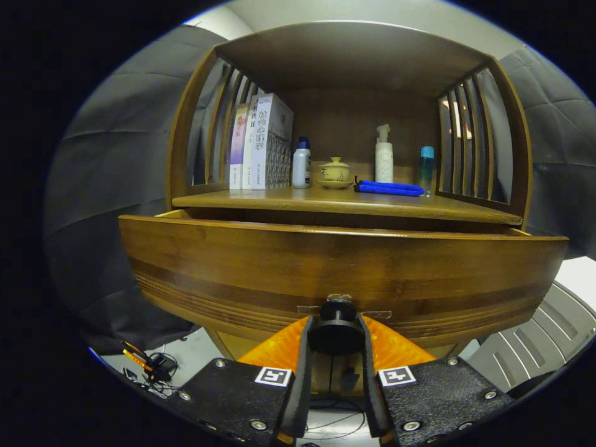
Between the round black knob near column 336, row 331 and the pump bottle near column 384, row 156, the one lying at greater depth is the pump bottle.
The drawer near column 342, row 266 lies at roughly 131 mm from the camera.
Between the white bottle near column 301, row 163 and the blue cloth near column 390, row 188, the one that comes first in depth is the blue cloth.
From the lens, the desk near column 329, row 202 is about 224 mm away.
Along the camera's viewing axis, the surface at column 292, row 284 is 143 mm out.
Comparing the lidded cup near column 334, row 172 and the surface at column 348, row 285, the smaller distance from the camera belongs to the surface at column 348, row 285.
